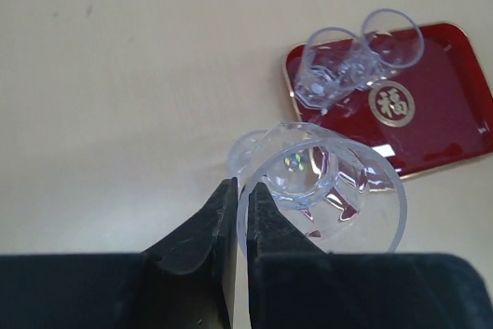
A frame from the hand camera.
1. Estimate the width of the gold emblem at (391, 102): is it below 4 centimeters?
no
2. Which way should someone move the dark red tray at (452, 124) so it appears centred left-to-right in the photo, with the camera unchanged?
left
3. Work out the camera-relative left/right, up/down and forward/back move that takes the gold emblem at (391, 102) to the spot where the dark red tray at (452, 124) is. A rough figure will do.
7 centimeters to the right, then 2 centimeters down, then 1 centimeter forward
